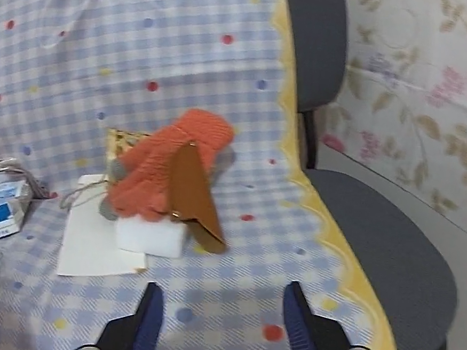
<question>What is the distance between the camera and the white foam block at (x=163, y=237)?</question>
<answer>approx. 316 mm</answer>
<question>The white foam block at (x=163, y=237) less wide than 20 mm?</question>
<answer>no</answer>
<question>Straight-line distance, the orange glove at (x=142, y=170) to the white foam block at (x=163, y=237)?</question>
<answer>approx. 92 mm</answer>
